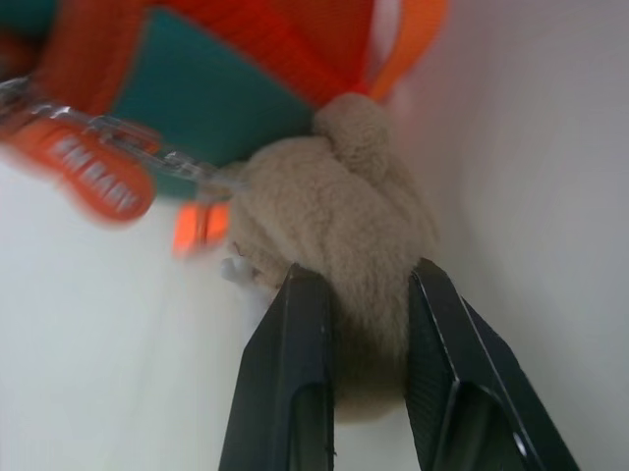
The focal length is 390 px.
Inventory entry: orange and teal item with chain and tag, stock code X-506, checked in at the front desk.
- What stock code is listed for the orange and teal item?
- Stock code X-506
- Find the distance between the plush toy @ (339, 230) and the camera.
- Approximately 7.9 centimetres.
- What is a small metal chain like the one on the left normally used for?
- It is normally used to attach a tag or charm to something such as a bag or keys.
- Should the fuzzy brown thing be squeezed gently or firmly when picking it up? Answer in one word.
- Gently
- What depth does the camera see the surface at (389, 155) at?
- Roughly 9.9 centimetres from the viewpoint.
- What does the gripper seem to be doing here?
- It seems to be grasping a fuzzy brown item between its two black jaws.
